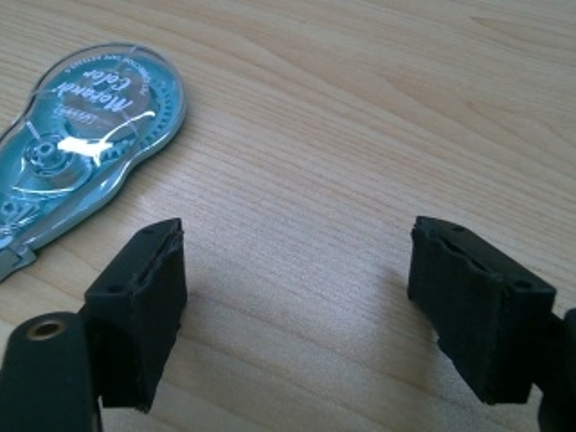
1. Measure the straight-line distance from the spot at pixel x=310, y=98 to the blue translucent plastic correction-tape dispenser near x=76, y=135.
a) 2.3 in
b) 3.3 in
b
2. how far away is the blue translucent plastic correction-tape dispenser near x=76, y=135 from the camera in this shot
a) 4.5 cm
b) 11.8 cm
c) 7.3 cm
b
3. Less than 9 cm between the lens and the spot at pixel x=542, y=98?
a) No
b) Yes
a
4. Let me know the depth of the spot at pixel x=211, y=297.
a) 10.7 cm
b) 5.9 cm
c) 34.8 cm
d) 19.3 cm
a
